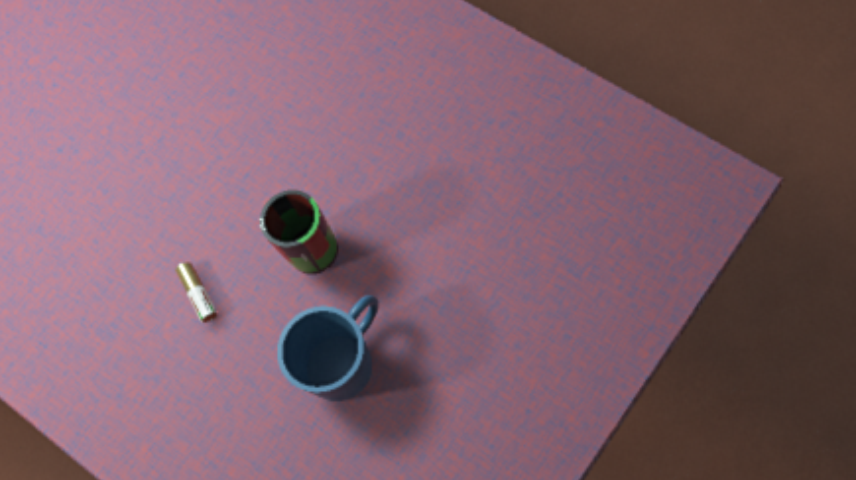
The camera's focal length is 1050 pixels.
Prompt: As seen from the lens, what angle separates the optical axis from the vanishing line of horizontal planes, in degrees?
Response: ~68°

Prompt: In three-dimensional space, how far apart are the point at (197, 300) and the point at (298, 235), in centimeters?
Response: ~12 cm

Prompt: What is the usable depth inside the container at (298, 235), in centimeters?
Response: ~9 cm

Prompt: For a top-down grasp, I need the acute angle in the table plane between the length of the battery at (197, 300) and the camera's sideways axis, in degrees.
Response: ~60°

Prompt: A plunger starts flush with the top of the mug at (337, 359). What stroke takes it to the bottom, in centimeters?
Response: ~7 cm

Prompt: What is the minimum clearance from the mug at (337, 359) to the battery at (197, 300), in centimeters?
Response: ~10 cm

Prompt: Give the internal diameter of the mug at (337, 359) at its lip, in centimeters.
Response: ~7 cm

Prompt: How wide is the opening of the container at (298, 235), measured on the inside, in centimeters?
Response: ~5 cm

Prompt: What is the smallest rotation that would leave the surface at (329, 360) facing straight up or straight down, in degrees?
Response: ~0°

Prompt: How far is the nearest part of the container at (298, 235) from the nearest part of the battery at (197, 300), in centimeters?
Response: ~9 cm

